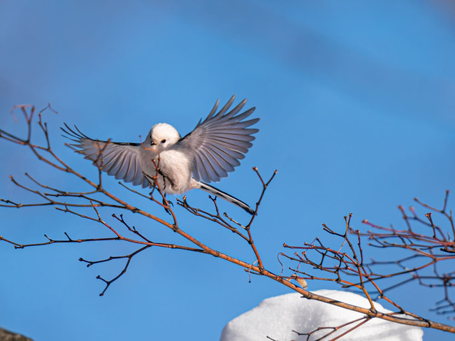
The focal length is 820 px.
Operator: What is the longest dimension of the bird seen at [177, 152]?
A: 0.285 metres
B: 0.090 metres
C: 0.051 metres
D: 0.160 metres
Robot: D
